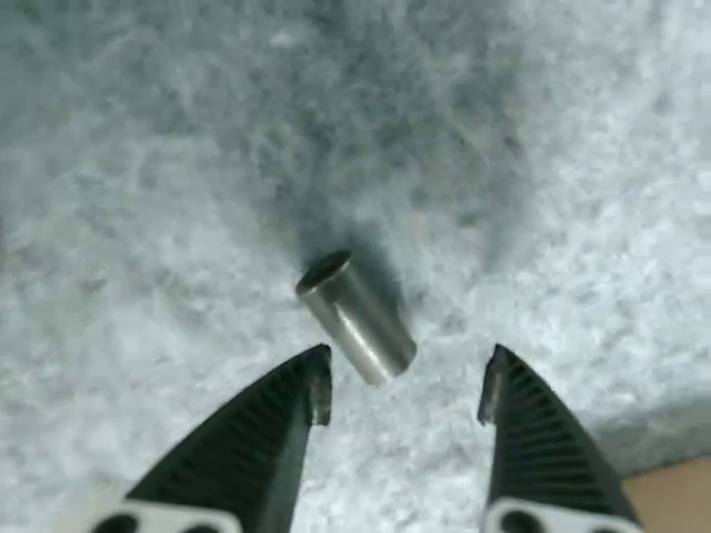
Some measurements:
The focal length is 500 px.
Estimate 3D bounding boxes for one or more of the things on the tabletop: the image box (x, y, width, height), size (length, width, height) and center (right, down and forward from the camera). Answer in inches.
- metal cylinder: [297, 251, 120, 134]; [1.4, 0.6, 1.0]; [0.0, 0.5, 5.1] in

